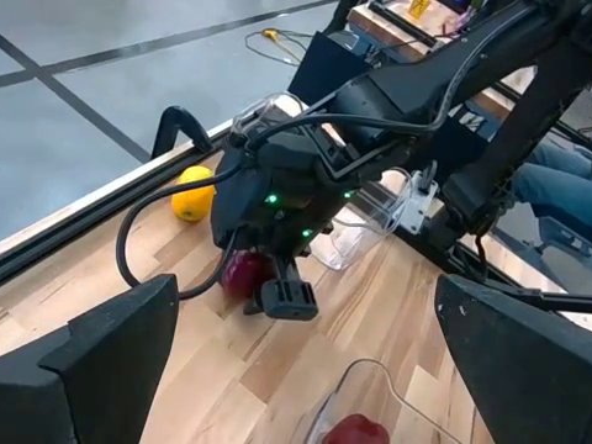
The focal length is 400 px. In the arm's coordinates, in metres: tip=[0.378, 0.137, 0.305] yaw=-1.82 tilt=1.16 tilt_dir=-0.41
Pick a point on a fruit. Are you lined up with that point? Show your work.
Fruit: at (191, 202)
Where the gripper would land if lowered vertically: below the picture
Offset right in the picture ≈ -0.025 m
Offset up in the picture ≈ 0.307 m
Picture right, in the arm's axes = (cos(yaw), sin(yaw)) = (cos(-1.82), sin(-1.82)) = (-0.247, -0.969)
Picture up, in the arm's axes = (-sin(yaw), cos(yaw)) = (0.969, -0.247)
Move = offset right × picture right + offset up × picture up = -0.025 × (-0.247, -0.969) + 0.307 × (0.969, -0.247) = (0.304, -0.052) m
New position = tip + move = (0.378, 0.137) + (0.304, -0.052) = (0.682, 0.085) m
Length of the move = √(0.304² + (-0.052)²) = 0.308 m
Lined up (within 0.02 m)? 0.308 ≥ 0.02, so no
